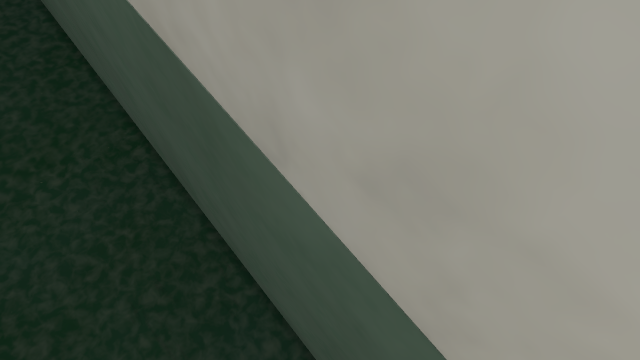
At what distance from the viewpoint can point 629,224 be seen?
157 mm

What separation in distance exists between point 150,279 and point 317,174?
130.9 centimetres

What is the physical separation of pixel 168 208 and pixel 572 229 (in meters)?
1.612

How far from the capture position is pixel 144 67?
2.615ft

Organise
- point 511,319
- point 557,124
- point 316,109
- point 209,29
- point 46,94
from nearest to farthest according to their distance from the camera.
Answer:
point 557,124 → point 511,319 → point 316,109 → point 209,29 → point 46,94

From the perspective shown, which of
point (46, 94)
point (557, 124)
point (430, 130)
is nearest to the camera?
point (557, 124)

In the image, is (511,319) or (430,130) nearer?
(430,130)

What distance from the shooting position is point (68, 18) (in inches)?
57.54

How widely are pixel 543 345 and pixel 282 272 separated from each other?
0.688 meters

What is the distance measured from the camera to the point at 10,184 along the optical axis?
5.123 feet

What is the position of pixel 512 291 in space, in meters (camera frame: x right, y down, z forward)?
(0.128, 0.074, 0.244)

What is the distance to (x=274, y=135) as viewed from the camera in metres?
0.424

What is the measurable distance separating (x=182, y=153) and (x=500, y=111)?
103.2 cm

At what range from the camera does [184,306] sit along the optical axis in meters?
1.413

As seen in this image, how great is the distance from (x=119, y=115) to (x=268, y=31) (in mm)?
1755

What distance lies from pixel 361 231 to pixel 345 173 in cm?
7.8

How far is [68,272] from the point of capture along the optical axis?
1424 millimetres

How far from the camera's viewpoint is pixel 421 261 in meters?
0.319

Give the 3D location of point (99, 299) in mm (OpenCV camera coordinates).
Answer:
(-836, 453, 1392)

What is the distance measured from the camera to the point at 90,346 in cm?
131.7

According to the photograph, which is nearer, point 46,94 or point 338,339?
point 338,339

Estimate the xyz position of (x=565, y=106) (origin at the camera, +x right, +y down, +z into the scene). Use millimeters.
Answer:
(101, -30, 150)

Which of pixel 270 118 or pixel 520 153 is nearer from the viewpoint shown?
pixel 520 153
